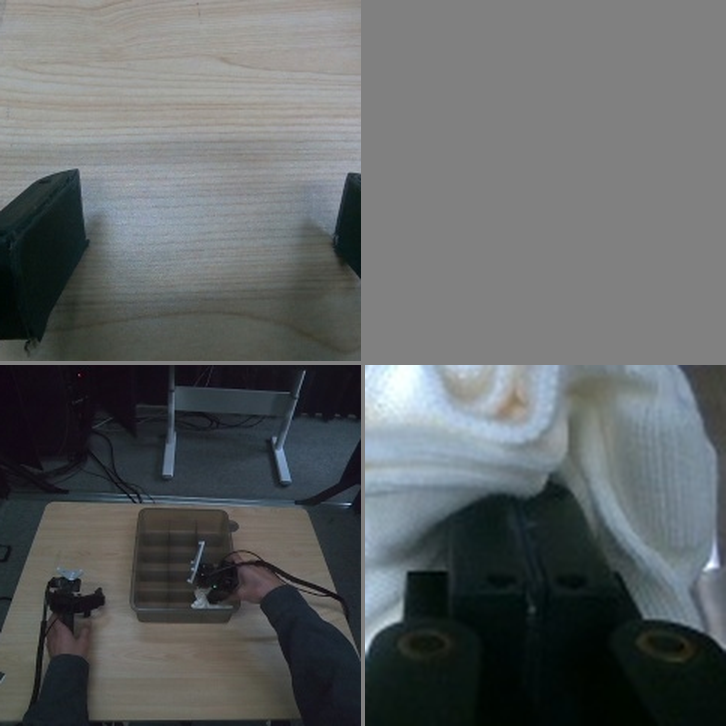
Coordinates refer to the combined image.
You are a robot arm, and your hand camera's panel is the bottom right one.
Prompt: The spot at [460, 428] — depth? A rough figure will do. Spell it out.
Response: ninety-five millimetres

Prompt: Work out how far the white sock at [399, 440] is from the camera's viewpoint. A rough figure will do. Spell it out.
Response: ninety-five millimetres

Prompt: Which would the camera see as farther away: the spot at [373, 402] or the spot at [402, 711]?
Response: the spot at [373, 402]

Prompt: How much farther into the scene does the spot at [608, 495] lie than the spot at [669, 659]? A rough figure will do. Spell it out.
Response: thirty-seven millimetres

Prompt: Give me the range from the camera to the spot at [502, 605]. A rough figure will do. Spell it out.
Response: eighty-one millimetres

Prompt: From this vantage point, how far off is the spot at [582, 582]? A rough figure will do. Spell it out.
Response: eighty-five millimetres

